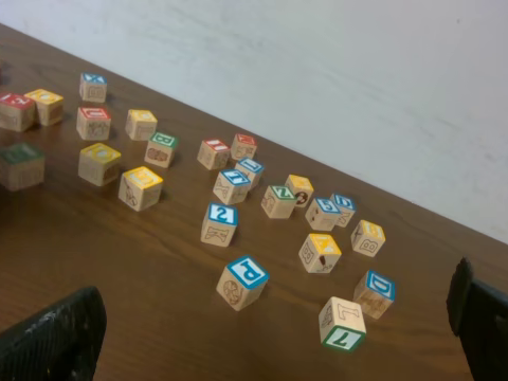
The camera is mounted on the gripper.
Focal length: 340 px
<question>With respect to the gripper, is the cube at pixel <245, 278> located on the left or on the right?</question>
<answer>left</answer>
<question>How much more must the gripper move forward for its fingers to be level with the cube at pixel <245, 278>?</question>
<answer>approx. 15.9 centimetres</answer>
